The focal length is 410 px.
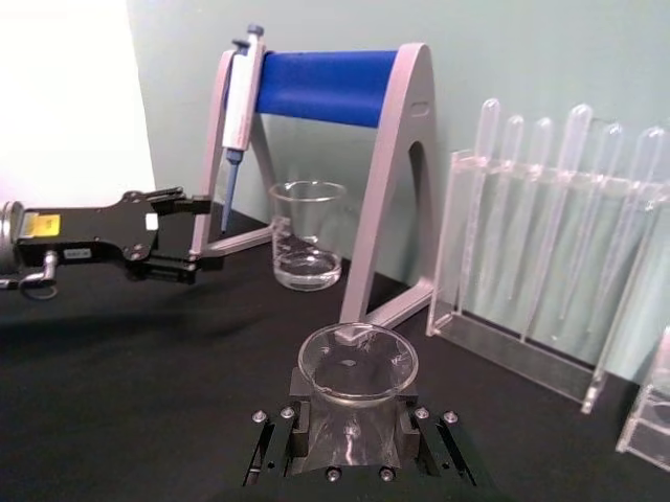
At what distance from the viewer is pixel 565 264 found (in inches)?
15.09

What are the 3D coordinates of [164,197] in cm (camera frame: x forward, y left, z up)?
(37.9, 15.4, 5.0)

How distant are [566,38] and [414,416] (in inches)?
13.55

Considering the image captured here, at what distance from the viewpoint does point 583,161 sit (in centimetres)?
30.6

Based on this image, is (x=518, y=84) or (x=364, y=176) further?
(x=364, y=176)

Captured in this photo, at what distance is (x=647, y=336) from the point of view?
1.151ft

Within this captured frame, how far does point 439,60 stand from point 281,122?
0.276 meters

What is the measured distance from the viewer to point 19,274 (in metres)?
0.300

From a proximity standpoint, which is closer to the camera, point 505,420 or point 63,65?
point 505,420

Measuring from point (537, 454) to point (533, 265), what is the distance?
18.1 centimetres

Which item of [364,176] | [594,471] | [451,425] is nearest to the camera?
[451,425]

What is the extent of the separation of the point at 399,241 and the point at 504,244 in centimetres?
13.8

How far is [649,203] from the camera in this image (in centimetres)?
27.7

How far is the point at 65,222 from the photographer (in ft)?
1.054

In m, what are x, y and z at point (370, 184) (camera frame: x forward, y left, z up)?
(0.367, -0.034, 0.059)

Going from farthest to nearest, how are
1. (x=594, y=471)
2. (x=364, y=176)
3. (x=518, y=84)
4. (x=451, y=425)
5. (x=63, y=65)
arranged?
(x=63, y=65) → (x=364, y=176) → (x=518, y=84) → (x=594, y=471) → (x=451, y=425)

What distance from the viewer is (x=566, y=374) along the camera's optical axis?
37.0 cm

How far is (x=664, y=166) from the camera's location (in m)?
0.312

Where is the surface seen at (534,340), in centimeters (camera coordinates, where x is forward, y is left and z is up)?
(42.2, -20.8, -9.2)

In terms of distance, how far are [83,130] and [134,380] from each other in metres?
0.781

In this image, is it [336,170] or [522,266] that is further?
[336,170]

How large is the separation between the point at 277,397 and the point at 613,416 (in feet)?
0.888

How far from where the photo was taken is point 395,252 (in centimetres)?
53.5
